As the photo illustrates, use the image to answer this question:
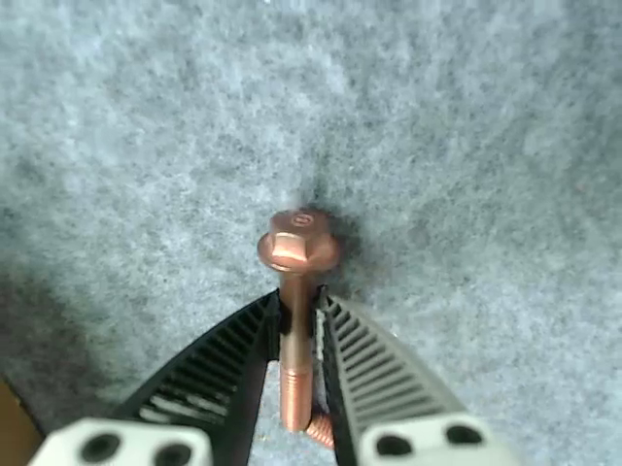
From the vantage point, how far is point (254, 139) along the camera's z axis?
105 millimetres

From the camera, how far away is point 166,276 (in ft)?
0.397

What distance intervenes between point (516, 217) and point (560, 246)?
0.055 ft

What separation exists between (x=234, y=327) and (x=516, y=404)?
102 millimetres

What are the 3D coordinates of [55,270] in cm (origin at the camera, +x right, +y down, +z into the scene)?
(-6.9, 1.0, 11.9)

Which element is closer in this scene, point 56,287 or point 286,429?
point 56,287

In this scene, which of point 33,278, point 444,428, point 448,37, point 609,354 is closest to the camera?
point 444,428

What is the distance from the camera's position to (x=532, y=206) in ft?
0.381

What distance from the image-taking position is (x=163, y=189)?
0.360ft

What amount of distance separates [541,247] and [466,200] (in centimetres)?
2.7

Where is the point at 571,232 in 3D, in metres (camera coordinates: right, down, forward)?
(0.071, 0.000, 0.120)

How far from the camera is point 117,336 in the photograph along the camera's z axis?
130mm

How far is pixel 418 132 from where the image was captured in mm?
106

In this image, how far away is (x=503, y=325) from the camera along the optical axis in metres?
0.133

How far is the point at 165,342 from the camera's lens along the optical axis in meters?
0.131

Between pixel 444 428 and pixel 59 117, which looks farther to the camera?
pixel 59 117

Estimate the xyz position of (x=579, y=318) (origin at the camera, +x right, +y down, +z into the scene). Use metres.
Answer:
(0.081, 0.026, 0.133)

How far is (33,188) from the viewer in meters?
0.109

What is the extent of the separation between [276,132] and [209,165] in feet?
0.061

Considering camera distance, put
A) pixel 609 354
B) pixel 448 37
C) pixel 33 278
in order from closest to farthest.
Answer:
pixel 448 37, pixel 33 278, pixel 609 354

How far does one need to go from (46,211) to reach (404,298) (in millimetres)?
99

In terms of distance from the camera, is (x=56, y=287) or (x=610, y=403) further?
(x=610, y=403)

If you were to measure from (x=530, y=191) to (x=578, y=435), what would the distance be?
0.102 m
